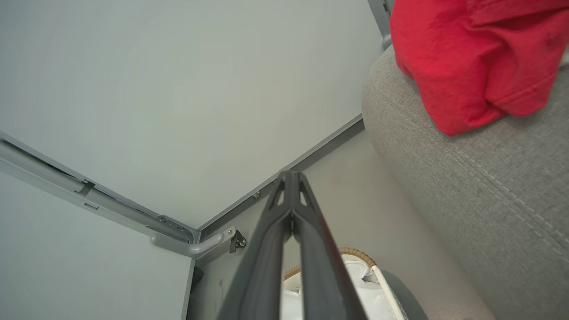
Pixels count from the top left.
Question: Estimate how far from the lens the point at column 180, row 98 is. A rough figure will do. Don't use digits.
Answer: Fifty-nine centimetres.

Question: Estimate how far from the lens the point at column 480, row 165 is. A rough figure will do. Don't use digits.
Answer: Eighteen centimetres.

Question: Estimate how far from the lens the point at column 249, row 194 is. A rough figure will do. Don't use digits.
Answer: Eighty-five centimetres.

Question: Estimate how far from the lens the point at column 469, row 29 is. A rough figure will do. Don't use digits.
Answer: Seventeen centimetres.

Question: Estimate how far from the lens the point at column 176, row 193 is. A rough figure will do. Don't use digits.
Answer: Seventy-nine centimetres.

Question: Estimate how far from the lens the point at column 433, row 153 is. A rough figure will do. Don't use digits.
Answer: Twenty-two centimetres.

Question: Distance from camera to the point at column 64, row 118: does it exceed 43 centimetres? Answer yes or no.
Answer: Yes.

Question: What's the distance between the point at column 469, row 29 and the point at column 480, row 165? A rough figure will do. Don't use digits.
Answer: Eleven centimetres.

